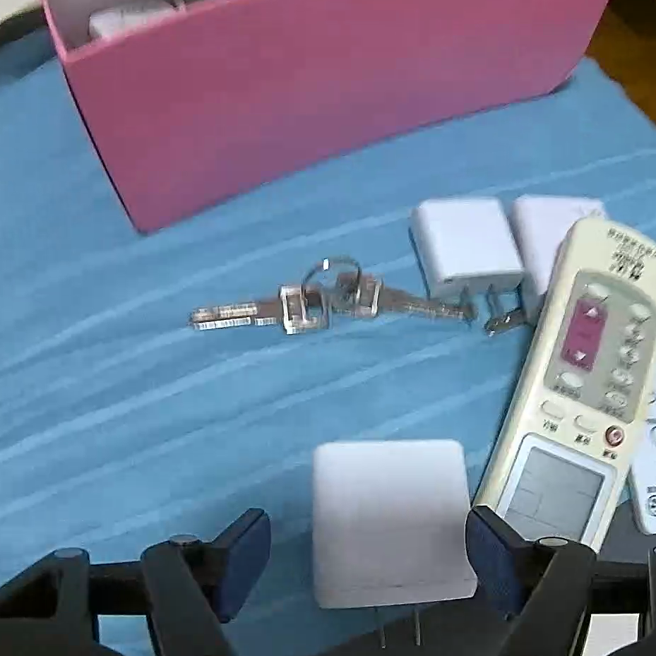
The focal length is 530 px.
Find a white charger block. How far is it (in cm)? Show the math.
Pixel: (391, 502)
Edge pixels: (388, 442), (396, 604)
Span in the image = sqrt((396 - 388)^2 + (604 - 442)^2) = 162 px
True span: about 5.7 cm
Depth = focal length * true span / span in the image = 530 * 5.7 / 162 = 18.6 cm
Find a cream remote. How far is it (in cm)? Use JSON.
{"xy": [571, 432], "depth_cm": 19.4}
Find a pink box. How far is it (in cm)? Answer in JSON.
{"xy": [238, 91], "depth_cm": 18.5}
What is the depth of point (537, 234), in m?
0.221
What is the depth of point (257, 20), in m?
0.157
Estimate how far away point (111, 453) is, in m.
0.203
